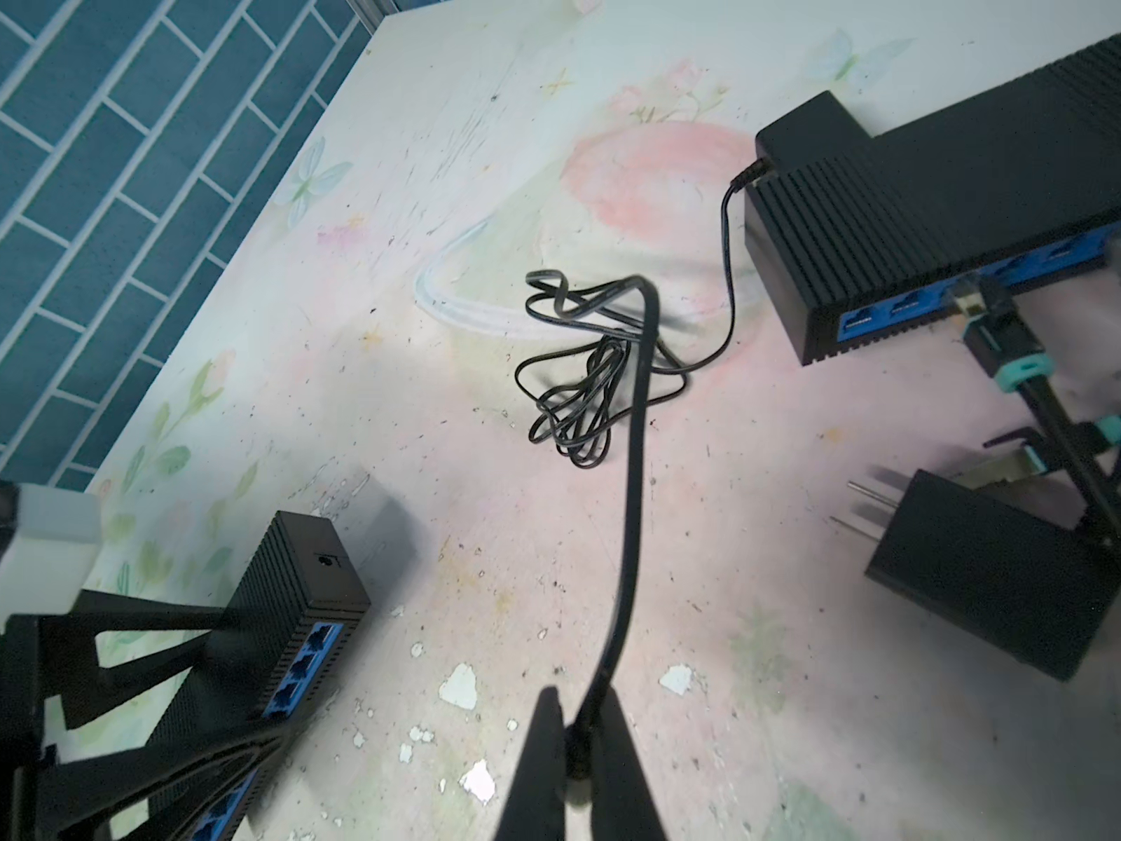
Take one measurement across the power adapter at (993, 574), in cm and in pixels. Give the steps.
True size: about 3.4 cm
Edges: (966, 630), (1025, 512)
Apparent size = sqrt((1025 - 966)^2 + (630 - 512)^2) = 132 px
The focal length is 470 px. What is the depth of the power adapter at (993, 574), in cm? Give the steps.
Depth = focal length * true size / apparent size = 470 * 3.4 / 132 = 12.1 cm
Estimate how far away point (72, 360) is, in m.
0.474
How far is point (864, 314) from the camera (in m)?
0.157
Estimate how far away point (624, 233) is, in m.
0.268
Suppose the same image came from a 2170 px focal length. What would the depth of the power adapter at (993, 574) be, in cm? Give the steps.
Depth = focal length * true size / apparent size = 2170 * 3.4 / 132 = 55.9 cm
